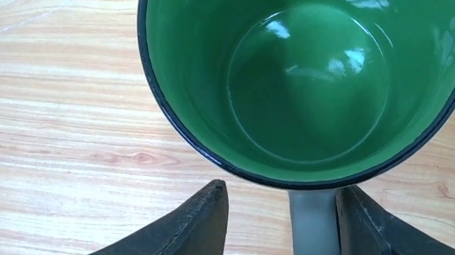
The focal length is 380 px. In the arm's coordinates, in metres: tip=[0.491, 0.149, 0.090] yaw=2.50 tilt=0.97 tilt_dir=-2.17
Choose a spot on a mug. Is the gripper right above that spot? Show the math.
Mug: pixel (309, 67)
Spot straight below the gripper: (281, 186)
Error right in the image ~ 0.017 m
Error up in the image ~ 0.053 m
Image right, in the arm's axes = (cos(yaw), sin(yaw)) = (cos(2.50), sin(2.50)) = (-0.801, 0.598)
Image up, in the arm's axes = (-sin(yaw), cos(yaw)) = (-0.598, -0.801)
Move = error right * image right + error up * image up = 0.017 * (-0.801, 0.598) + 0.053 * (-0.598, -0.801) = (-0.045, -0.032) m
Target = tip + move = (0.491, 0.149) + (-0.045, -0.032) = (0.446, 0.117) m
Length of the move = sqrt((-0.045)**2 + (-0.032)**2) = 0.055 m
Lined up (within 0.02 m)? 0.055 >= 0.02, so no
